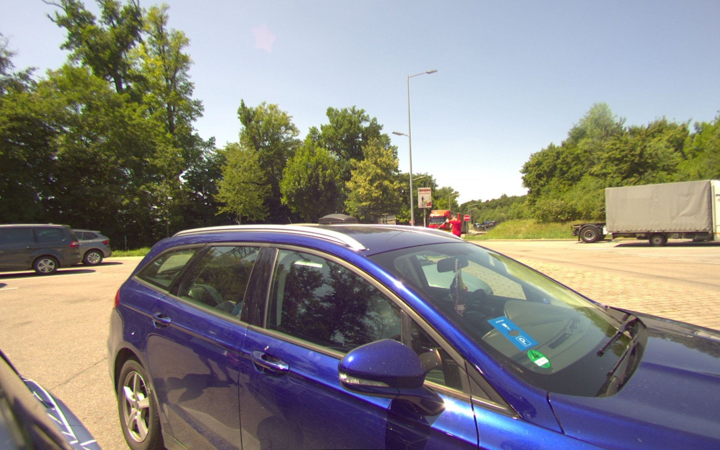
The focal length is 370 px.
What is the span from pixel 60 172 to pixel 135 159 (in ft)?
14.4

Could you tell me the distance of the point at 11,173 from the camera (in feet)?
69.0

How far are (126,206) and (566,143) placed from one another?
164 feet

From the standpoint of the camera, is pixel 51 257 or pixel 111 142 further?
pixel 111 142

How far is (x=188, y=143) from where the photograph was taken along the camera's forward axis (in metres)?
36.7

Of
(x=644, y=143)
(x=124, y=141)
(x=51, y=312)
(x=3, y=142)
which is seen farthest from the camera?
(x=644, y=143)

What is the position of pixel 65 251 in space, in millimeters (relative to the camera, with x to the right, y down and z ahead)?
(-10039, 924, 13016)

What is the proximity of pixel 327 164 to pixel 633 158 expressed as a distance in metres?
28.1

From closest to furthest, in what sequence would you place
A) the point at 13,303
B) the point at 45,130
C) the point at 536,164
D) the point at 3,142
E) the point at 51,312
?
1. the point at 51,312
2. the point at 13,303
3. the point at 3,142
4. the point at 45,130
5. the point at 536,164

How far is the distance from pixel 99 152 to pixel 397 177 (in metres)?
21.5

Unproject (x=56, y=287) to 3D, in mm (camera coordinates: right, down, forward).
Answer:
(-7950, 1653, 9992)

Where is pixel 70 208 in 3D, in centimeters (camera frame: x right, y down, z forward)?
(-1840, -98, 2422)

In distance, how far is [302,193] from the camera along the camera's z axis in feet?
114

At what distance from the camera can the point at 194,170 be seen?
3868 centimetres

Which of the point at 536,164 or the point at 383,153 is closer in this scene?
the point at 383,153

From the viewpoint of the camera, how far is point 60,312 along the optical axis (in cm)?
688

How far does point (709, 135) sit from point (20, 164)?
176 ft

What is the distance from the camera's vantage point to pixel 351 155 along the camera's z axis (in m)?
71.4

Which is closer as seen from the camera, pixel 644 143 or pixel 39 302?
pixel 39 302

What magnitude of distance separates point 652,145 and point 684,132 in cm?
504

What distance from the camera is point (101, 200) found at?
24780mm

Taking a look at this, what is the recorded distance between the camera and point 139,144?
91.3 feet

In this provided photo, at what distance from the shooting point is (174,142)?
34.8 m
